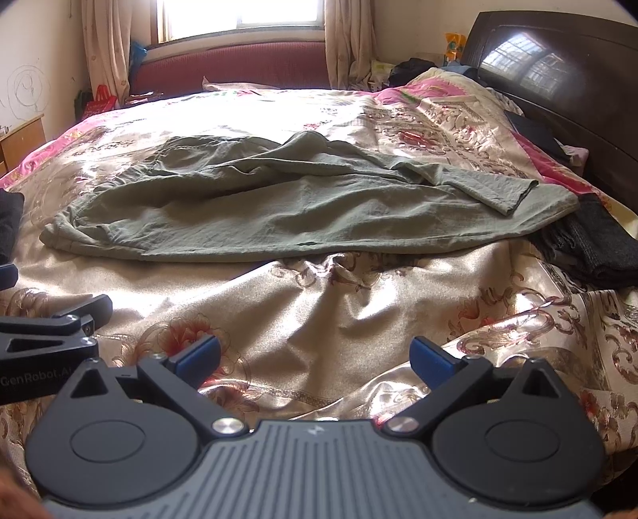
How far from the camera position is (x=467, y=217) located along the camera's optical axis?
1.161 feet

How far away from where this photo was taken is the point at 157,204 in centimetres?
33.8

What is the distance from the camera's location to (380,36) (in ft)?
5.486

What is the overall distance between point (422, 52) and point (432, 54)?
0.135m

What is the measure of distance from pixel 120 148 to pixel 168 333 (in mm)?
652

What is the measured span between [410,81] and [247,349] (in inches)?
57.36

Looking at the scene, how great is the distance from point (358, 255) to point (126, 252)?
9.47 inches

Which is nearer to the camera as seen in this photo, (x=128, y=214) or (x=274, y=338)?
(x=274, y=338)

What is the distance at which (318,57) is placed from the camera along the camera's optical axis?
1762mm

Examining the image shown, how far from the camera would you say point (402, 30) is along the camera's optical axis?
157.5 cm

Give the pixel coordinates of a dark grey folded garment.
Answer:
(594, 248)

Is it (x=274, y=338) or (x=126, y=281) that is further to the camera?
(x=126, y=281)

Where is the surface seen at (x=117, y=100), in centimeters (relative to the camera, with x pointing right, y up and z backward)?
(-153.7, 132.4, -165.3)

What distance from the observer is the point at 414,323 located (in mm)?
226

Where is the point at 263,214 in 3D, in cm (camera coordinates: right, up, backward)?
(-6.1, 6.6, -34.6)

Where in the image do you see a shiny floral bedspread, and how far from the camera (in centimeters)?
(319,296), 23.9 centimeters

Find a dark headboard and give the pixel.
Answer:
(558, 72)

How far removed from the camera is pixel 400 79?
1319 millimetres

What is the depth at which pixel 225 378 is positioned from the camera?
18.9 centimetres

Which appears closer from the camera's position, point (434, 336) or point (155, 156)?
point (434, 336)
